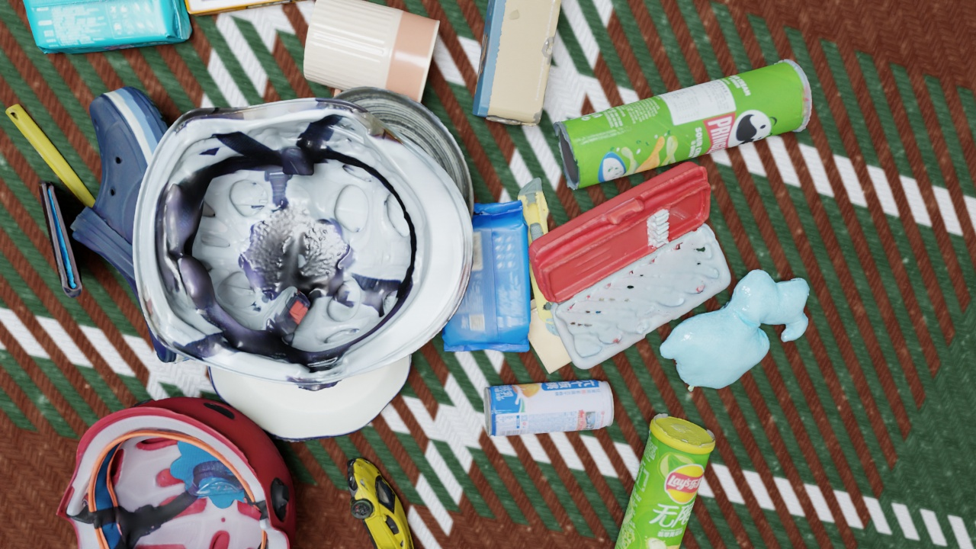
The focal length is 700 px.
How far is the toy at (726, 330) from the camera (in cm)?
76.0
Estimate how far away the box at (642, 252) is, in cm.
71.2
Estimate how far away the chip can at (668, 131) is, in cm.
68.3
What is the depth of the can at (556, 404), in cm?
75.5
